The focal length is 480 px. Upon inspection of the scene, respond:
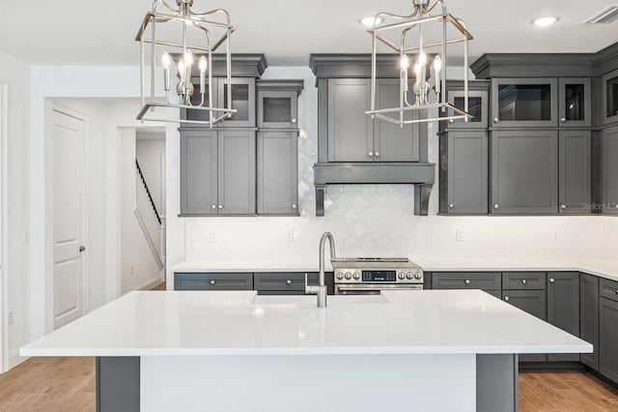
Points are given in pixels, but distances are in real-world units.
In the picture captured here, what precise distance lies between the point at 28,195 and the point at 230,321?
327 cm

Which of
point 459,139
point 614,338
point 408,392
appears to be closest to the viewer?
point 408,392

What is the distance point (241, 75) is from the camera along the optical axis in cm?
418

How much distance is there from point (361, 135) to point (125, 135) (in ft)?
12.7

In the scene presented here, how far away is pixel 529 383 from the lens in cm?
379

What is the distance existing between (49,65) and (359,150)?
294 cm

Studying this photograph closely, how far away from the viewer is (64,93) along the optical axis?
14.7 feet

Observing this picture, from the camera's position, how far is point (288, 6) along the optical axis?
10.2ft

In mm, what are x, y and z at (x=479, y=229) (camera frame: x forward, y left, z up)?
(4523, -1591, -221)

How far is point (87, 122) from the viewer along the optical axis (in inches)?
214

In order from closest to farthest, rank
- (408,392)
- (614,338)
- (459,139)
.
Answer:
(408,392) < (614,338) < (459,139)

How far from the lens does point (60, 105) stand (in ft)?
16.0

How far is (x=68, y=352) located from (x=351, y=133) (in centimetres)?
292

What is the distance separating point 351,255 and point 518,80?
2123 millimetres

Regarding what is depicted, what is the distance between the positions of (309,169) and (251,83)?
938 millimetres

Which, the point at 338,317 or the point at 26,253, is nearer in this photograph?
the point at 338,317

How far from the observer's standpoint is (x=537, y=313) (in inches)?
157

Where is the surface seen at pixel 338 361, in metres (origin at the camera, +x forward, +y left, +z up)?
(2.13, -0.13, -0.68)

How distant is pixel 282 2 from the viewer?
305cm

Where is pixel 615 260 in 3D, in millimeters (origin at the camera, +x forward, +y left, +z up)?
(4363, -2761, -491)

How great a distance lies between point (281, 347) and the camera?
70.9 inches

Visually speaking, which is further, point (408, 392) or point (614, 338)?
point (614, 338)
